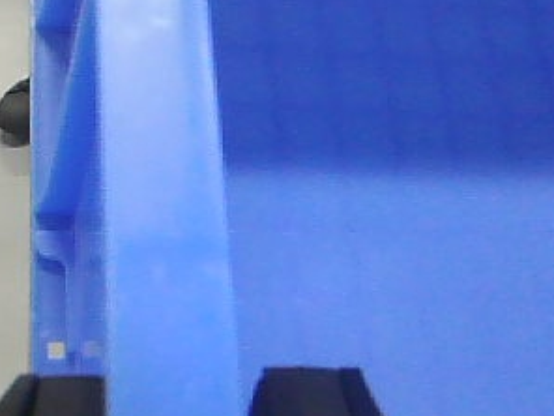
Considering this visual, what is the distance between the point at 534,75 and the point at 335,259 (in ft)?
0.368

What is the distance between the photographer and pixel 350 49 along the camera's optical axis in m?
0.318

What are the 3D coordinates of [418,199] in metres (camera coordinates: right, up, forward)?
(0.044, 0.003, 0.299)

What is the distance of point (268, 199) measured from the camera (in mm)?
311

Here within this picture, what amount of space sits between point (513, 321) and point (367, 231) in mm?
52

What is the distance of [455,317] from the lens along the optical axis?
295 mm

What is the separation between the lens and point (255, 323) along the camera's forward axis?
0.334 metres

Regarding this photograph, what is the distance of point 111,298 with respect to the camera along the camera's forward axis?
0.113 meters

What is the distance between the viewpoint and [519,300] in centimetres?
29.8

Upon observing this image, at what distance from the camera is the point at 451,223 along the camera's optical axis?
1.001 ft

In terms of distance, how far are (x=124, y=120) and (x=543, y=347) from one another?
22.5cm

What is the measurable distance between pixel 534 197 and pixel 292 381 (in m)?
0.222

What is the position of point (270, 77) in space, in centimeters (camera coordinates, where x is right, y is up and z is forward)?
(-0.2, 4.4, 31.5)

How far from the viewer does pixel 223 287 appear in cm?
11.4

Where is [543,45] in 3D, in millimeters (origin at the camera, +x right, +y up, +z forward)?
(98, 61, 356)

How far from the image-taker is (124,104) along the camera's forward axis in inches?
4.19

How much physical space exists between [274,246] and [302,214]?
15 millimetres

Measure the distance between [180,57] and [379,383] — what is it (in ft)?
0.714
